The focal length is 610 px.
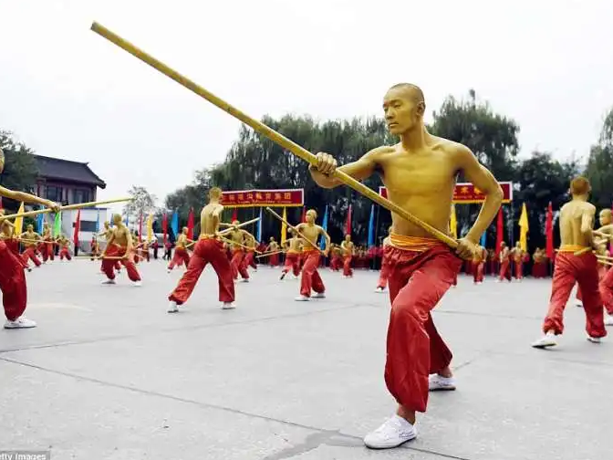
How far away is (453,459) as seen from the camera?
2.57 metres

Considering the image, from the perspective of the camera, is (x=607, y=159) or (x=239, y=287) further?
(x=607, y=159)

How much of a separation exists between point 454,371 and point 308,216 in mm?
7184

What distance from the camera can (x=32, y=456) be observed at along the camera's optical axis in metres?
2.44

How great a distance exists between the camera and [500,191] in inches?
141

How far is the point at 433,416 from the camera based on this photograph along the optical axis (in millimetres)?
3267

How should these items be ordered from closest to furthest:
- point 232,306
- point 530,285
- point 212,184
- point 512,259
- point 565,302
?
1. point 565,302
2. point 232,306
3. point 530,285
4. point 512,259
5. point 212,184

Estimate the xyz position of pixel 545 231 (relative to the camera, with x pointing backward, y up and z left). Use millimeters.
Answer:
(-28221, -61, -10938)

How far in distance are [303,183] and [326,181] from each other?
30.1m

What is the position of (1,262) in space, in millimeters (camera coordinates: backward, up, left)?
(-5746, -303, 2860)

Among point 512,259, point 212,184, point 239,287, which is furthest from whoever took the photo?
point 212,184

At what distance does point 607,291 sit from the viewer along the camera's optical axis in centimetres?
830

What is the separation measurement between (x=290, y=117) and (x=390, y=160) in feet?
104

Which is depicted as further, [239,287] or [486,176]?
[239,287]

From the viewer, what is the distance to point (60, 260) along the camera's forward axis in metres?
26.7

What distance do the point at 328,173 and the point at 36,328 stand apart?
423 cm

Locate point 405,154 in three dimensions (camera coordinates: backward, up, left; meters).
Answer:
(-3.50, 0.43, -0.56)

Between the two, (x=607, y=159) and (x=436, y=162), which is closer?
(x=436, y=162)

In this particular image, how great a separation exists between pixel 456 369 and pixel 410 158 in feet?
6.15

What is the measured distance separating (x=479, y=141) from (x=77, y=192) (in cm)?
3669

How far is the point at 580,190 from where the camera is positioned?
639 centimetres

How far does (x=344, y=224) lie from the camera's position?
33071 mm

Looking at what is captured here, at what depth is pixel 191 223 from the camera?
28.4 m
